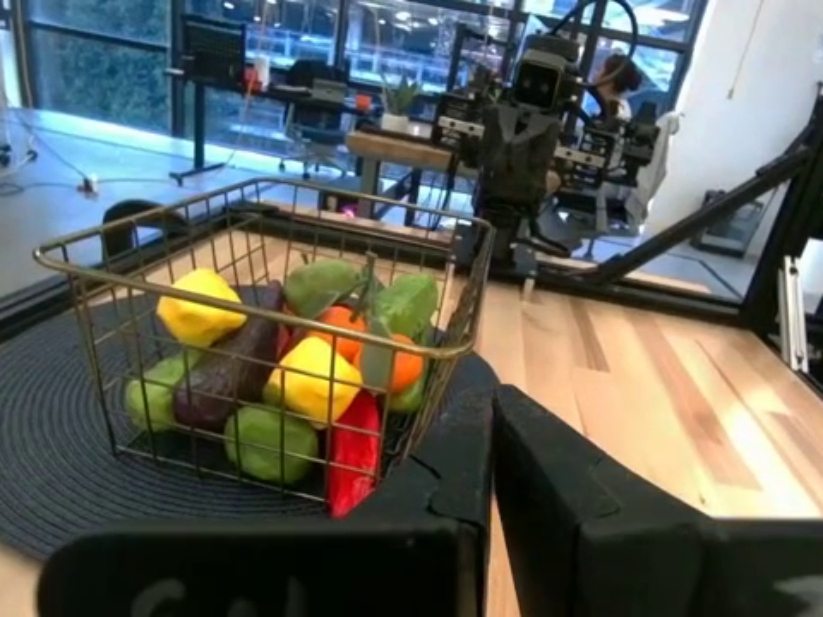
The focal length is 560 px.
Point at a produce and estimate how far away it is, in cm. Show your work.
Location: (263, 422)
Edges: (227, 426), (312, 463)
Size in pixels = sqrt((312 - 227)^2 + (463 - 426)^2) = 93 px
Actual size ≈ 5.2 cm
Distance from the camera = focal length * actual size / size in pixels = 560 * 5.2 / 93 = 31.3 cm
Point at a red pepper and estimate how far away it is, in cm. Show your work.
Location: (354, 446)
Edges: (331, 452), (377, 456)
Size in pixels = sqrt((377 - 331)^2 + (456 - 452)^2) = 46 px
Actual size ≈ 2.7 cm
Distance from the camera = focal length * actual size / size in pixels = 560 * 2.7 / 46 = 32.9 cm
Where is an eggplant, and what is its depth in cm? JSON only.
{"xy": [228, 379], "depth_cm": 32.9}
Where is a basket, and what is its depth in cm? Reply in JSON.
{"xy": [251, 230], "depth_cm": 76.9}
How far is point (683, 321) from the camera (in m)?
0.737
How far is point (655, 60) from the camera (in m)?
4.271
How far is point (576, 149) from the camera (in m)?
0.571
